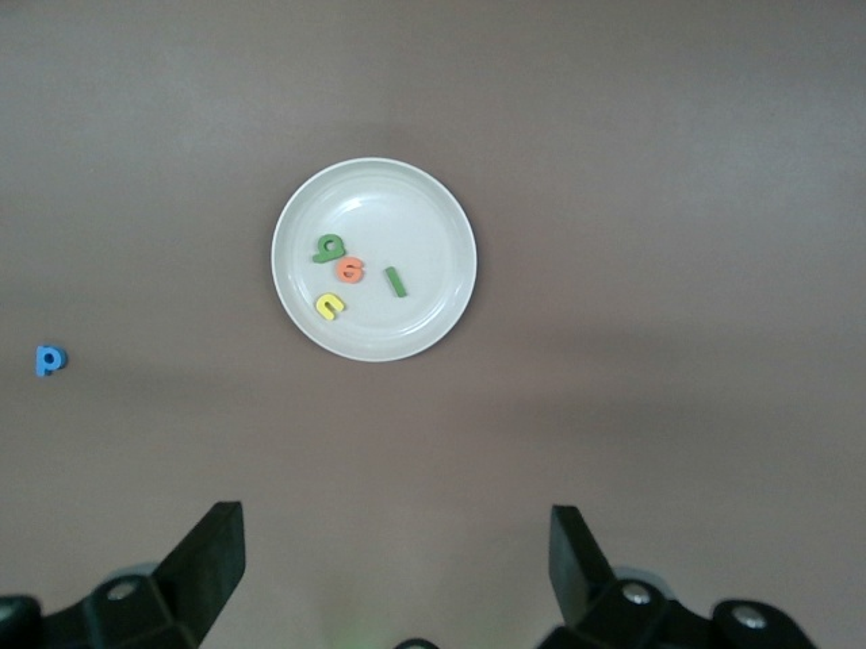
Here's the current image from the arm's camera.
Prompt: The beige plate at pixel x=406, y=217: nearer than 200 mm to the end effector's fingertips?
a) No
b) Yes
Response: a

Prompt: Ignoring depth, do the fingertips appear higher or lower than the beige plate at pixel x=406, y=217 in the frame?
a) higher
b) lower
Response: b

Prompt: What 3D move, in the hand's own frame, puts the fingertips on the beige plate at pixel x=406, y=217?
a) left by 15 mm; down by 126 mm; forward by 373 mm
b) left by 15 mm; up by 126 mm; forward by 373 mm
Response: b

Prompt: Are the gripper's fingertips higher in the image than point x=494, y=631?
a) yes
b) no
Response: a

